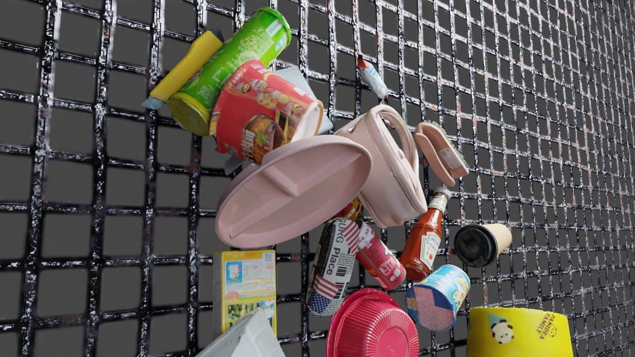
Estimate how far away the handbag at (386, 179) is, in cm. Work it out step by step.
Edges: (366, 112), (406, 221)
Actual span parallel to the image plane ~ 20.7 cm
Span in pixels = sqrt((406 - 366)**2 + (221 - 112)**2) = 116 px
Focal length ~ 460 px
Distance from the camera = focal length * actual span / span in pixels = 460 * 20.7 / 116 = 82.1 cm
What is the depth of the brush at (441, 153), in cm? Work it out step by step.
Edges: (419, 122), (458, 178)
Actual span parallel to the image plane ~ 13.7 cm
Span in pixels = sqrt((458 - 419)**2 + (178 - 122)**2) = 68 px
Distance from the camera = focal length * actual span / span in pixels = 460 * 13.7 / 68 = 92.7 cm
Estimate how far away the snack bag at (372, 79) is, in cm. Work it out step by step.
Edges: (356, 60), (387, 102)
Actual span parallel to the image plane ~ 9.7 cm
Span in pixels = sqrt((387 - 356)**2 + (102 - 60)**2) = 52 px
Distance from the camera = focal length * actual span / span in pixels = 460 * 9.7 / 52 = 85.8 cm
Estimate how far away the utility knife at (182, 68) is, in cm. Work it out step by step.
Edges: (220, 30), (147, 108)
Actual span parallel to the image plane ~ 14.9 cm
Span in pixels = sqrt((220 - 147)**2 + (108 - 30)**2) = 107 px
Distance from the camera = focal length * actual span / span in pixels = 460 * 14.9 / 107 = 64.1 cm
